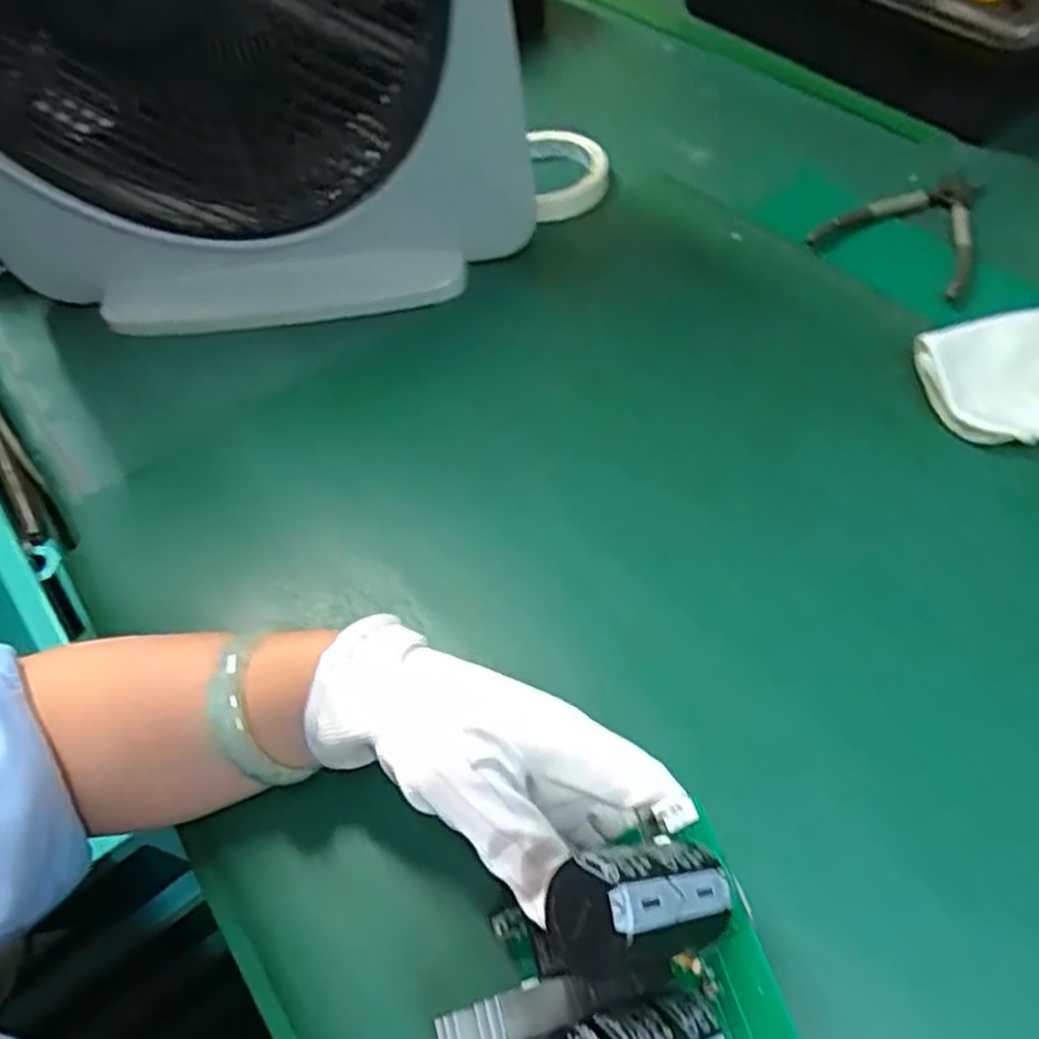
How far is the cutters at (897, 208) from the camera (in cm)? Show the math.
Edges: (806, 242), (975, 242)
Physical size ≈ 12.0 cm
Apparent size = 975 - 806 = 169 px
Focal length ≈ 760 px
Distance from the camera = focal length * physical size / apparent size = 760 * 12.0 / 169 = 54.0 cm
